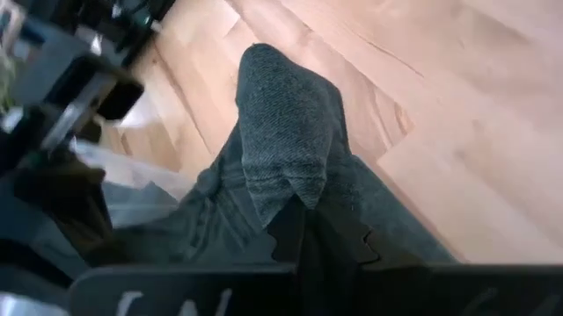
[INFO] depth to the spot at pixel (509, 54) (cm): 20.4
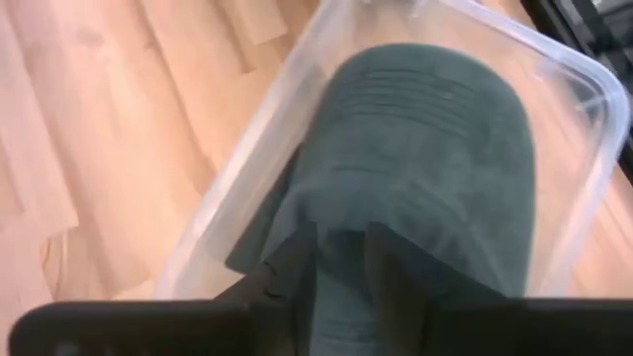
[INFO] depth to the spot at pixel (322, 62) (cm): 34.8
